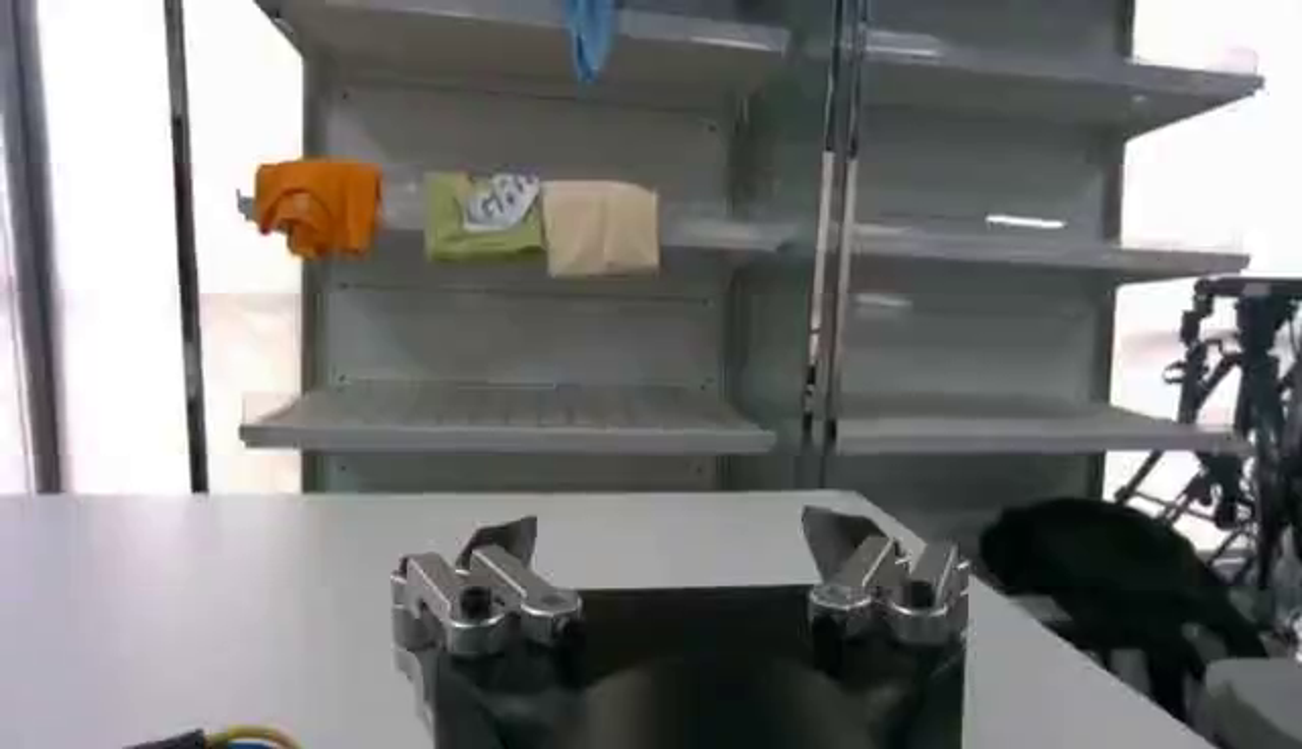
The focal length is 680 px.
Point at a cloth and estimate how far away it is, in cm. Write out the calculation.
Pixel: (314, 194)
Endpoints: (255, 208), (377, 208)
Size in the image = 377 − 255 = 122 px
Actual size ≈ 18.7 cm
Distance = focal length × actual size ÷ size in the image = 680 × 18.7 ÷ 122 = 104.2 cm
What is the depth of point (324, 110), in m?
1.410
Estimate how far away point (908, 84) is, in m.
1.342
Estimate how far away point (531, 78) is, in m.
1.388
